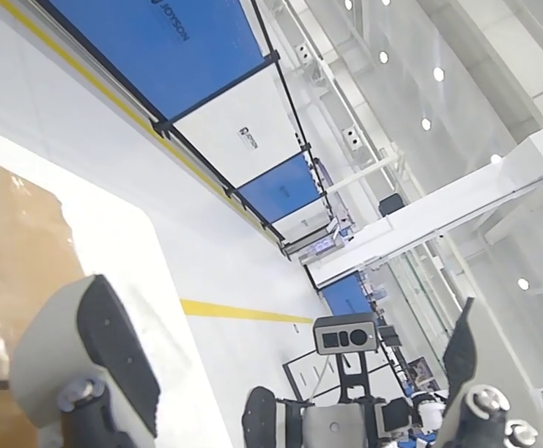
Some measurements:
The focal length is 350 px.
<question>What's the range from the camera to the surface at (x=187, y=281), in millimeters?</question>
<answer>2178 mm</answer>
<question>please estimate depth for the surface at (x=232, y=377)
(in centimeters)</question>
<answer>205.5 cm</answer>
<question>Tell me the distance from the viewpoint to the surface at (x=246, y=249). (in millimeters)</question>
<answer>3785 mm</answer>
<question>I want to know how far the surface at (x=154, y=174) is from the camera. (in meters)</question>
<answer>2.559 m</answer>
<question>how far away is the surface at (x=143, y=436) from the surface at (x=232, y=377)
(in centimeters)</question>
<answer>217.8 cm</answer>
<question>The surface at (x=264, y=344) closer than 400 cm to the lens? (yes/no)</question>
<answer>yes</answer>
